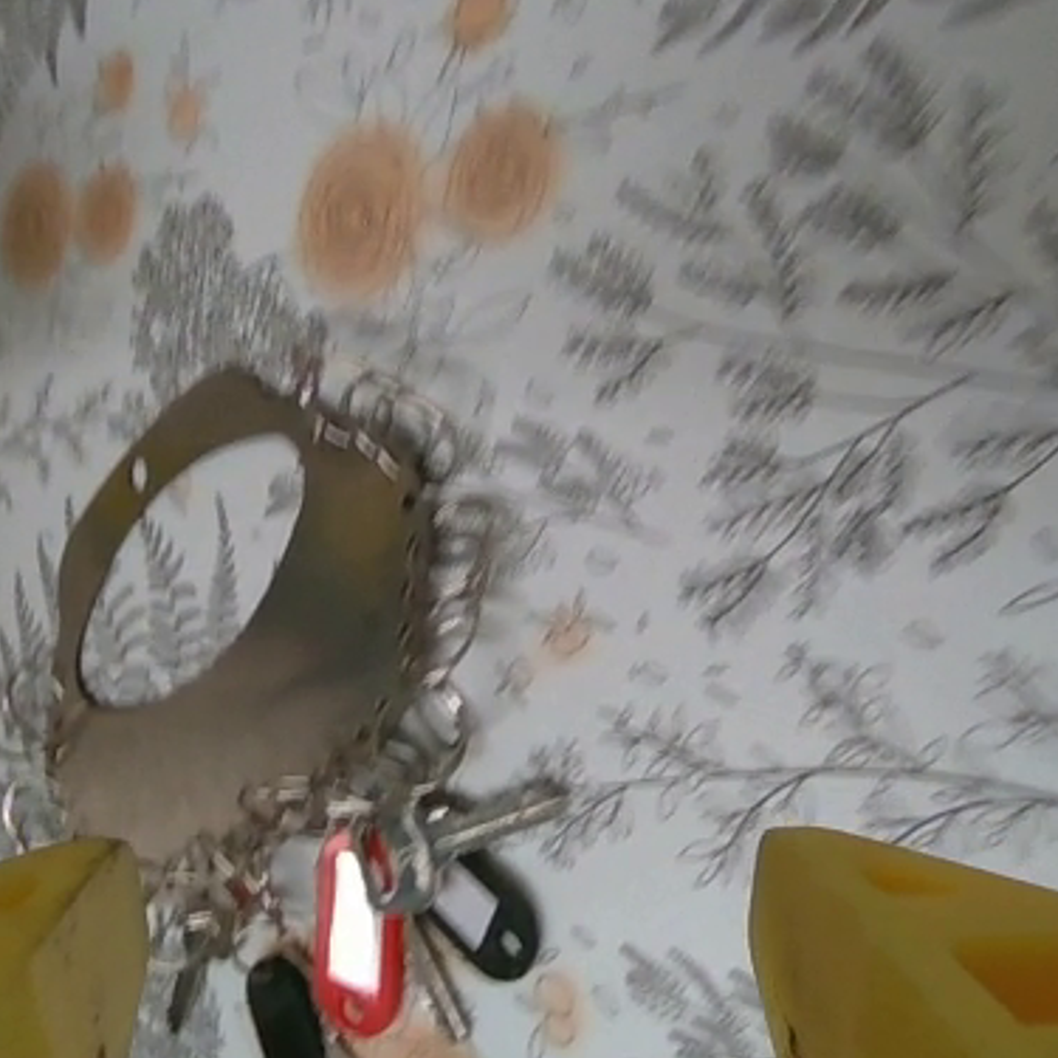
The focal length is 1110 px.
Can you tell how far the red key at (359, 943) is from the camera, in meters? Its depth is about 0.247 m.
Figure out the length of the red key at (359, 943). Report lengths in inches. It measures roughly 1.5 in.
